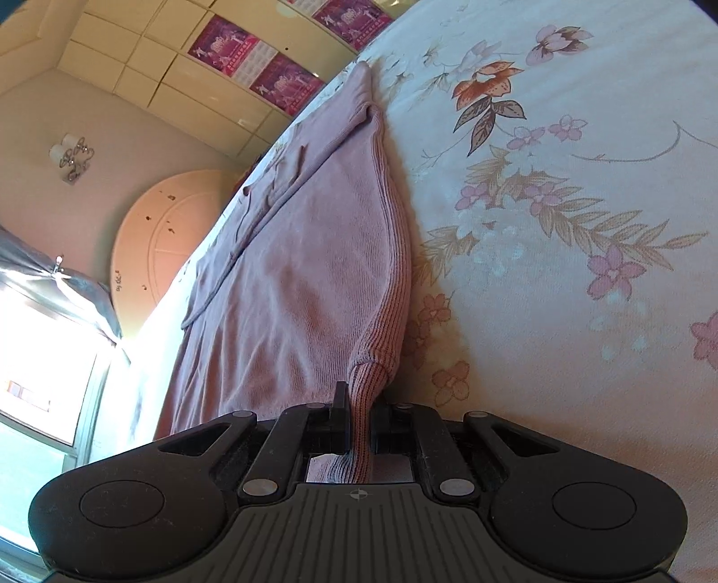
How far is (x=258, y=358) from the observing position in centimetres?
25.4

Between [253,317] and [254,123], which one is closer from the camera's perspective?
[253,317]

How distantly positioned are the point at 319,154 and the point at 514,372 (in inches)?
12.59

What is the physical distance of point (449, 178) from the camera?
17.2 cm

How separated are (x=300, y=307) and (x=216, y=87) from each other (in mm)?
2716

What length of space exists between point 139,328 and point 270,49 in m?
2.139

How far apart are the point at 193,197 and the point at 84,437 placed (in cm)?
157.8

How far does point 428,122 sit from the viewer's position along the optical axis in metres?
0.213

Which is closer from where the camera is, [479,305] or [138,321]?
[479,305]

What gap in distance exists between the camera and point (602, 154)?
0.101 meters

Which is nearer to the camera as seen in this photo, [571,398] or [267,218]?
[571,398]

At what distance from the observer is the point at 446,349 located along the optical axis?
13.4 centimetres

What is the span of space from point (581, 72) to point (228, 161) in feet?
9.454

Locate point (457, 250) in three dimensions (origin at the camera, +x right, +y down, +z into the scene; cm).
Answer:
(4.6, -2.8, 14.9)

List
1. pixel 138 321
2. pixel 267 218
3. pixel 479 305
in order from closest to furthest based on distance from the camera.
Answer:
1. pixel 479 305
2. pixel 267 218
3. pixel 138 321

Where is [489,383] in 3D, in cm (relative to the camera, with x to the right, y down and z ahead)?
(4.7, 2.6, 11.3)

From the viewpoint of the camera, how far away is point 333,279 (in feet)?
0.724

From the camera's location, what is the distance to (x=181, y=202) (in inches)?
71.03

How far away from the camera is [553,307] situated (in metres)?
0.104

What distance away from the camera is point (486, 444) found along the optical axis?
0.235ft

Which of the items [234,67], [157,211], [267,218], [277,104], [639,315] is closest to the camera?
[639,315]

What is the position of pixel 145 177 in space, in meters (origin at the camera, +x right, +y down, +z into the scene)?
(-1.402, -0.875, 1.749)

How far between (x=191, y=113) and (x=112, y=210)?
1223mm
